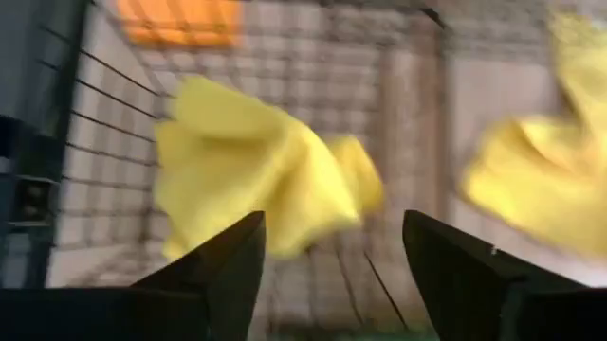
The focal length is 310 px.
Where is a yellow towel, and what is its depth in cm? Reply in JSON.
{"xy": [248, 162], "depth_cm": 21.6}
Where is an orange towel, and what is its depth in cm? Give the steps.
Location: (210, 18)
Endpoints: (123, 23), (237, 23)
Size in the image = 237 - 123 = 114 px
True size ~ 12.2 cm
Distance = focal length * true size / size in the image = 310 * 12.2 / 114 = 33.2 cm
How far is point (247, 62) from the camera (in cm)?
33.2
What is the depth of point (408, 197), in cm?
32.3
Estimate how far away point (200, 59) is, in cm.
33.1
